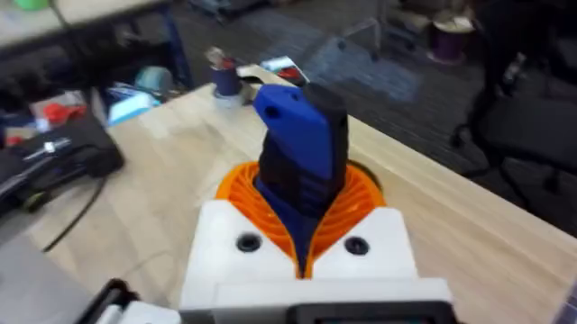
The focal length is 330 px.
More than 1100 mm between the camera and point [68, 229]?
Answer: nope
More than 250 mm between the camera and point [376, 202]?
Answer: nope
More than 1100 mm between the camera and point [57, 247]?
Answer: nope
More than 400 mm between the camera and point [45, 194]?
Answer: yep
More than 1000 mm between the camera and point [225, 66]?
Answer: nope
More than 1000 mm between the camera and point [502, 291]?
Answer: nope
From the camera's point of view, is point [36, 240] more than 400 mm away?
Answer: yep
